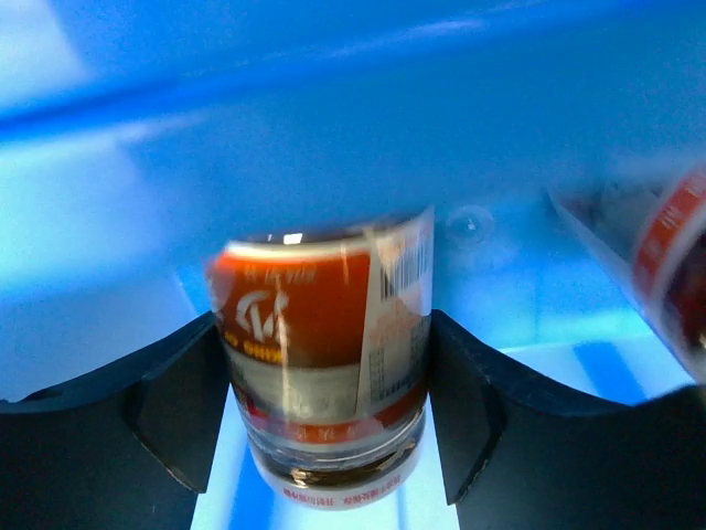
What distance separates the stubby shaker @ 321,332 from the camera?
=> Maybe 9.8 centimetres.
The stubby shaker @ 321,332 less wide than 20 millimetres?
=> no
